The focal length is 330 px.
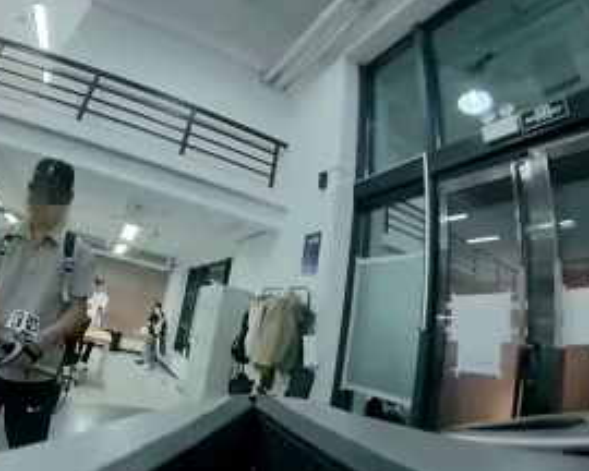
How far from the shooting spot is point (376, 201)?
3.46 metres

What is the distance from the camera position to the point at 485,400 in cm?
196.8

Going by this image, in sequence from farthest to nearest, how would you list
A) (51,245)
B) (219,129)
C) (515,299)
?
(219,129) > (515,299) > (51,245)

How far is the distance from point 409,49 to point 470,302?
10.109 ft

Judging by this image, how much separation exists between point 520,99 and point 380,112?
5.790 ft

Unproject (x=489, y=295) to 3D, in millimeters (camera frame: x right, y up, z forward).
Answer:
(1383, -416, 2177)

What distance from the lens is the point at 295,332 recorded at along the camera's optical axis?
114.15 inches

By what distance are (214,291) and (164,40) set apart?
3696mm

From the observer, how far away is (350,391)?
121.55 inches

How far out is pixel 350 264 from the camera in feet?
11.29

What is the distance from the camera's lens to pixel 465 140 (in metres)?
2.56

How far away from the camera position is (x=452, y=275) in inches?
97.31

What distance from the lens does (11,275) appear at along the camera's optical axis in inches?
35.96

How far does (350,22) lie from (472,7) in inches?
58.47

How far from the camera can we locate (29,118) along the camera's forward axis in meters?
2.65

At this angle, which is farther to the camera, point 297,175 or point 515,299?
point 297,175

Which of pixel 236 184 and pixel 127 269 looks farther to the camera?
pixel 127 269

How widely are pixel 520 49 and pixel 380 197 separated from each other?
1.91 metres

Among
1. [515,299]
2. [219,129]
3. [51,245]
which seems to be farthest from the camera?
[219,129]

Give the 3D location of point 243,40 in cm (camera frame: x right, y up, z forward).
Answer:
(-72.0, 299.2, 454.4)

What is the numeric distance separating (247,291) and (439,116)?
10.213 ft

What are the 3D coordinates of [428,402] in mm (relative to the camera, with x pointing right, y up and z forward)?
(1047, -1262, 2309)

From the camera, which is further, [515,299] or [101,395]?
[101,395]
